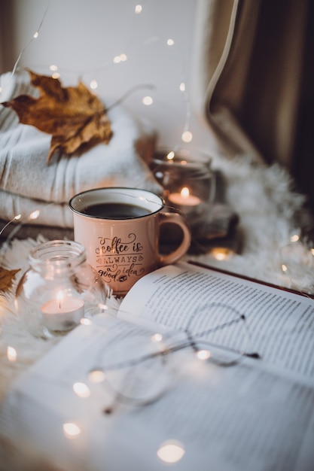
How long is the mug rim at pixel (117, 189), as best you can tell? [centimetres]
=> 9.0 centimetres
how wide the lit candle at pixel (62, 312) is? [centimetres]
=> 3.6 centimetres
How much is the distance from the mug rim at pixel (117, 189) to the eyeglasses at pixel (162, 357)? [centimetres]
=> 18.8 centimetres
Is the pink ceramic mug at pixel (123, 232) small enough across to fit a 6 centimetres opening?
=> No
